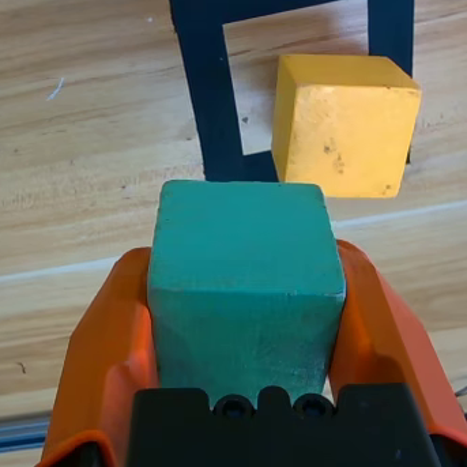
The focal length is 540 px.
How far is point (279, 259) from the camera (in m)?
0.115
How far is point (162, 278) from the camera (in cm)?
11.1
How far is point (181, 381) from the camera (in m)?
0.125
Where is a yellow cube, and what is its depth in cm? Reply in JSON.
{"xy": [342, 125], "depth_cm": 17.2}
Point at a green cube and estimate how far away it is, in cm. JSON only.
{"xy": [243, 286], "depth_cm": 11.0}
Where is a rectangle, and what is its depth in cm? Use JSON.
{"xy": [203, 67], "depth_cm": 24.0}
